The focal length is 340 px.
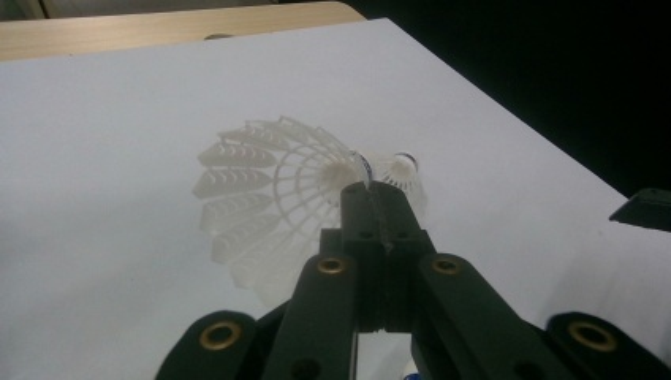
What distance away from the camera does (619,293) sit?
279 millimetres

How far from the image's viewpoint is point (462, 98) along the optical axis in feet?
1.381

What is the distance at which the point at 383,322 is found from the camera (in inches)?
3.29

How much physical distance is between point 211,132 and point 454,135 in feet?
0.803

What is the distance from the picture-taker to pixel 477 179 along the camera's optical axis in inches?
12.94

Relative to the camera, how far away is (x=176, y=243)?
217 millimetres

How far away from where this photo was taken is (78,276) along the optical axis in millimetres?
191

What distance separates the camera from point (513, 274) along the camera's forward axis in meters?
0.266

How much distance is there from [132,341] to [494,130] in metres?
0.387

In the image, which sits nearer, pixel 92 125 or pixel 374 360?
pixel 374 360

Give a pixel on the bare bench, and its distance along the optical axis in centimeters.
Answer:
(122, 35), 37.1 centimeters

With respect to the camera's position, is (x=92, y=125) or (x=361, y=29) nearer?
(x=92, y=125)

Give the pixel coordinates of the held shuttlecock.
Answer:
(276, 190)

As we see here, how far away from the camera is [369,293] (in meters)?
0.082

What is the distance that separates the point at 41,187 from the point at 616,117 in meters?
0.596

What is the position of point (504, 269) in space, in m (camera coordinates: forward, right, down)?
(0.267, 0.131, 0.062)

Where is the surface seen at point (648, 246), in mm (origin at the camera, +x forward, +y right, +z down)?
(326, 298, 53)

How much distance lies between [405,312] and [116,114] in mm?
285

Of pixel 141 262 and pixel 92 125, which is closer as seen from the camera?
pixel 141 262
